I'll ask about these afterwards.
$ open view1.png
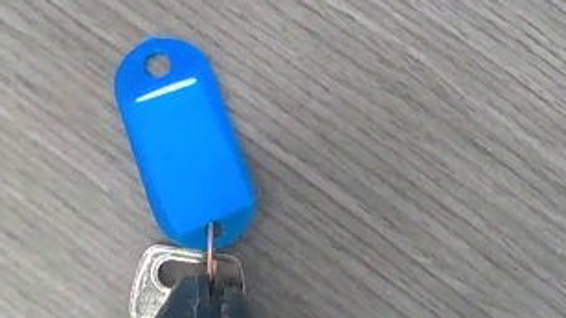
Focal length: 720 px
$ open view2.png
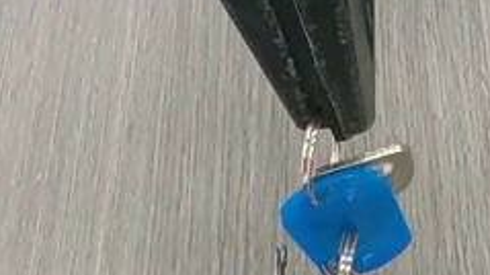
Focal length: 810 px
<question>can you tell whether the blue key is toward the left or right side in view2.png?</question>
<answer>right</answer>
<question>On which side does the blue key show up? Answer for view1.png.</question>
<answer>left</answer>
